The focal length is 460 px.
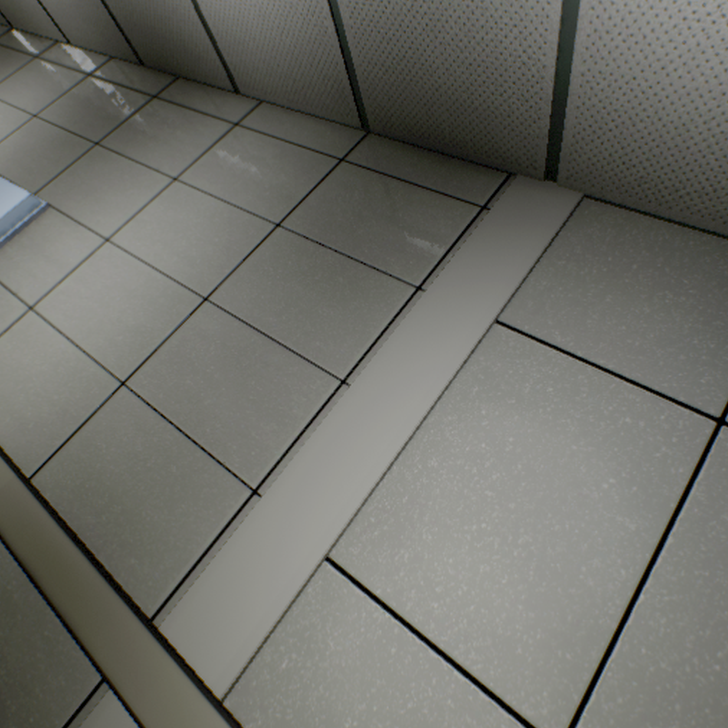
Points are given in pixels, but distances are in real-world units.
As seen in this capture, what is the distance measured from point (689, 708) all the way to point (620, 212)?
5.36 feet

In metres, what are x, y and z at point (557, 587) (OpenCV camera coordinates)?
(0.53, 0.61, 1.20)

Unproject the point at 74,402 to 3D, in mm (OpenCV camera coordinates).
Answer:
(-1186, 164, 1989)

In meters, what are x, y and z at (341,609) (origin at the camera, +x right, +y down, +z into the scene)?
(-0.06, 0.72, 1.32)

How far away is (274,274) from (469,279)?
33.9 inches

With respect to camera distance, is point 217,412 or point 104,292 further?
point 104,292

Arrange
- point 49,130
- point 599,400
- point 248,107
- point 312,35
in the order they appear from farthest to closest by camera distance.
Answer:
1. point 49,130
2. point 248,107
3. point 312,35
4. point 599,400

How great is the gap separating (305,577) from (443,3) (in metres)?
1.96

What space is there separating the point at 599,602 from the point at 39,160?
379cm

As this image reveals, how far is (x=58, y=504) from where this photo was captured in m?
1.75

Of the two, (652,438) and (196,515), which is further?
(196,515)

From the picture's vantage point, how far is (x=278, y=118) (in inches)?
106

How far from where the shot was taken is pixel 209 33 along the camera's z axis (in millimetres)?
2652

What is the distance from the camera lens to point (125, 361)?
2031 millimetres

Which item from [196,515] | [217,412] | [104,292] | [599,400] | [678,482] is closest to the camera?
[678,482]

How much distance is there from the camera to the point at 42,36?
415 cm

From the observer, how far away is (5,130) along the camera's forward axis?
3.43 metres

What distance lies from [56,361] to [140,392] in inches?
20.1

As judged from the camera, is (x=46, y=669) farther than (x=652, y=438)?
Yes

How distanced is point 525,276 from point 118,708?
189cm

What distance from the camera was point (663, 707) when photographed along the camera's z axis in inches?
39.9

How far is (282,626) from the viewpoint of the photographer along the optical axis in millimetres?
1337

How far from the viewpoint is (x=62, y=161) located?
9.92ft
